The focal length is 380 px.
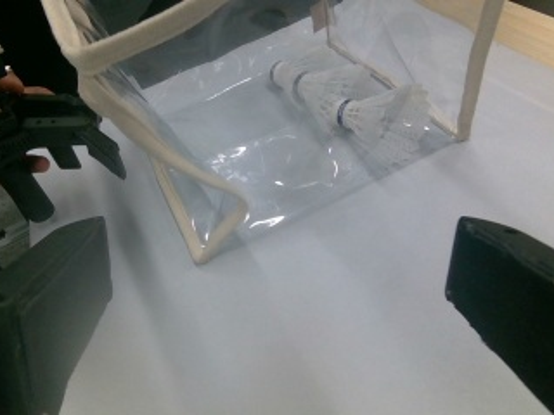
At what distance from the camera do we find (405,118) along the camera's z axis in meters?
0.332

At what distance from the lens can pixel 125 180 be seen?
35.9cm

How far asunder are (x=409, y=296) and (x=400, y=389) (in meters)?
0.059

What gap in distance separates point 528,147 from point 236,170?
238 millimetres

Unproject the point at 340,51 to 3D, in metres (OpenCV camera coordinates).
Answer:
(0.070, -0.176, 0.429)

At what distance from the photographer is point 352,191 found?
12.33 inches

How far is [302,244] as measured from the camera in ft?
0.948

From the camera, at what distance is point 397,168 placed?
1.052 ft

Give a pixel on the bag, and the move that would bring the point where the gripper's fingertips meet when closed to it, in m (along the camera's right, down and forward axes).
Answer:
(224,130), offset (-0.053, -0.085, 0.269)

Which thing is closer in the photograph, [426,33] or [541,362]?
[541,362]

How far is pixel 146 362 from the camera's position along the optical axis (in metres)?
0.250

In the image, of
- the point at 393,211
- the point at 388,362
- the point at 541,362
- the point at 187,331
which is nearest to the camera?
the point at 541,362

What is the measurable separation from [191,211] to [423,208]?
0.185 m

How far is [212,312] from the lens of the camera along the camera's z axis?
0.265 meters

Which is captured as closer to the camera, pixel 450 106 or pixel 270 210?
pixel 270 210

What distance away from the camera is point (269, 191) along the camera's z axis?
325 mm

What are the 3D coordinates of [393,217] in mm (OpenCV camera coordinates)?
(87, 7, 293)

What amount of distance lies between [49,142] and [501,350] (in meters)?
0.279
